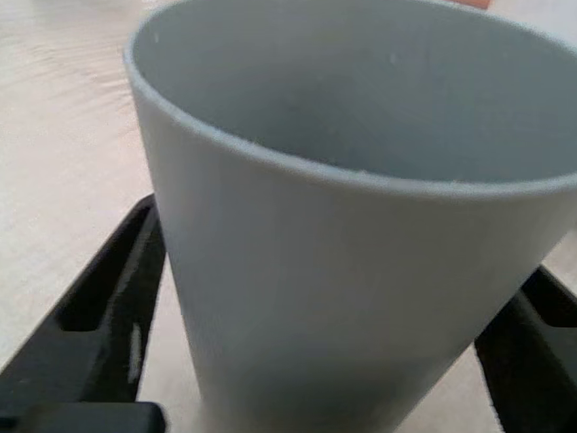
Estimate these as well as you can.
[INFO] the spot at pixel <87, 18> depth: 42 centimeters.
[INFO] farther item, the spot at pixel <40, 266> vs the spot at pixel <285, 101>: The spot at pixel <40, 266>.
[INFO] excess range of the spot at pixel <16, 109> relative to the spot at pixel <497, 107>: 18 centimeters.
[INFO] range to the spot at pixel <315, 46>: 10 centimeters.
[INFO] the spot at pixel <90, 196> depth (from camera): 21 centimeters.
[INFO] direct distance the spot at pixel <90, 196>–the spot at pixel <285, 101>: 14 centimeters.
